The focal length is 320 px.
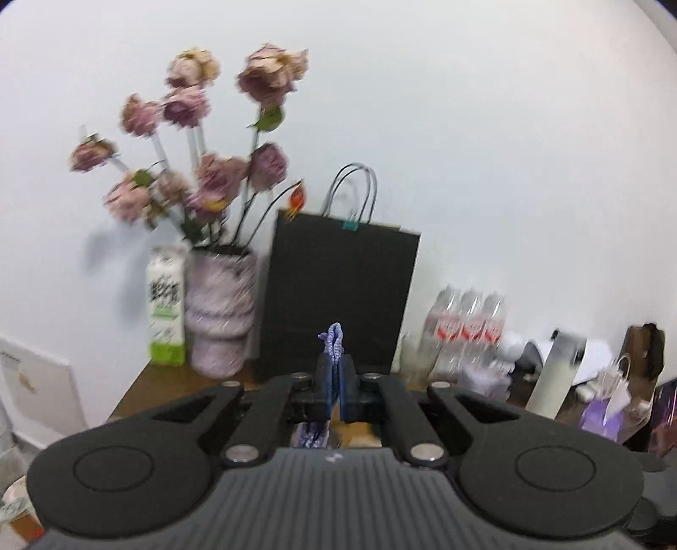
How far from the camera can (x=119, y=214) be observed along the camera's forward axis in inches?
14.02

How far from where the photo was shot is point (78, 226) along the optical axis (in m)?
0.55

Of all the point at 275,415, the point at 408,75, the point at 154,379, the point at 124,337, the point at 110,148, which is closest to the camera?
the point at 275,415

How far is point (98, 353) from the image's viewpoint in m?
0.63

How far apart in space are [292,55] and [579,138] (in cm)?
82.2

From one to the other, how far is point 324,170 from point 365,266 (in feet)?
0.68

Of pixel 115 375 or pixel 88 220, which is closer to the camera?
pixel 88 220

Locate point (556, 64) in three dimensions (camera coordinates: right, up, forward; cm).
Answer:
(62.0, 61.6, 56.2)

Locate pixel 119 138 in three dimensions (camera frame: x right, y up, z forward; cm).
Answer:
(-47.5, 31.5, 51.5)

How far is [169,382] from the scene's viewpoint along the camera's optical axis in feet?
1.64

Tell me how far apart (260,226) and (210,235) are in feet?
0.42

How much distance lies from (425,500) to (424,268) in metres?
0.65

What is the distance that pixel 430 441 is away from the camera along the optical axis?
62 millimetres

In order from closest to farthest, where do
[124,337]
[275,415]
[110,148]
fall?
[275,415]
[110,148]
[124,337]

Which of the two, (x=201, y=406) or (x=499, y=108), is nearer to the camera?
(x=201, y=406)

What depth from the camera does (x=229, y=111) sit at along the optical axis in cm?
53.7

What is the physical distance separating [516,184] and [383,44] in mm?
440

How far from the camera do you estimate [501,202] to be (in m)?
0.64

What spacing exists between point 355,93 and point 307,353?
519 millimetres

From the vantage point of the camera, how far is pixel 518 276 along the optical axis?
69.3 cm

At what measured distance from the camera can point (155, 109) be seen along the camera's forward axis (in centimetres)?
35.6

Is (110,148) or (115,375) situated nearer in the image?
(110,148)

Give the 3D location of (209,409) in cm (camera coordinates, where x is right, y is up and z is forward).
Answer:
(-3.4, -3.4, 7.5)
